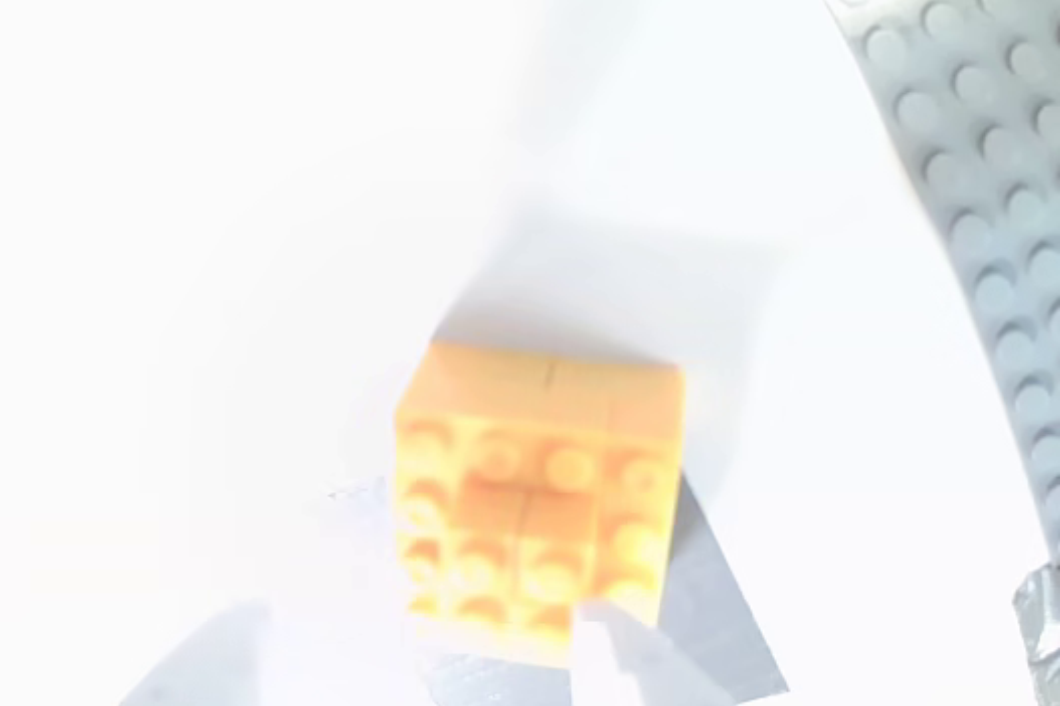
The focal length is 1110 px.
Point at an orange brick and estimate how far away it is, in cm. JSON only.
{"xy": [540, 501], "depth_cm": 12.3}
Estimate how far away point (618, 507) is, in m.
0.124
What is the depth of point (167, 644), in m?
0.175
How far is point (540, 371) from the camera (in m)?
0.135
